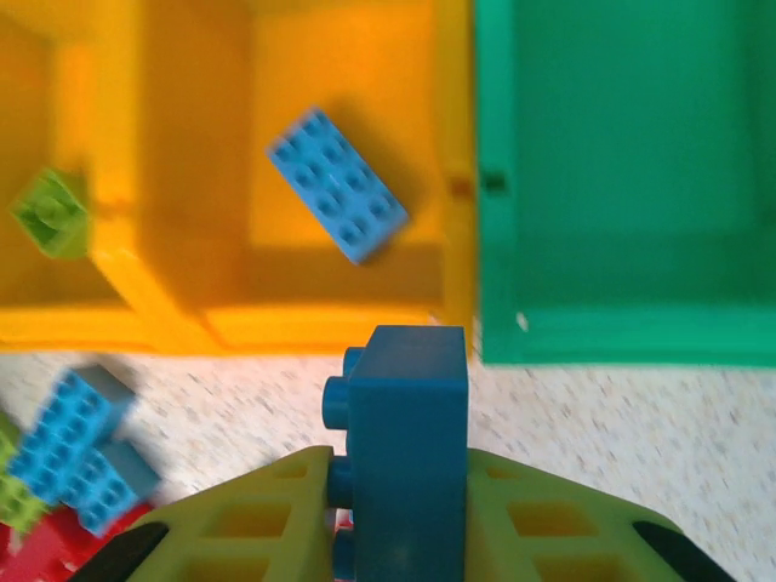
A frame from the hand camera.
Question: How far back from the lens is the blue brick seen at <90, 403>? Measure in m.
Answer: 0.230m

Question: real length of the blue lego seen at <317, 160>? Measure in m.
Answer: 0.065m

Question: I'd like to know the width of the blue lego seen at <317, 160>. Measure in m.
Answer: 0.030m

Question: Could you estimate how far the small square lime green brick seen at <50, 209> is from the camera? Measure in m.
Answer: 0.233m

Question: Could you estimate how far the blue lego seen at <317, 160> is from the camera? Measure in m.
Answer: 0.204m

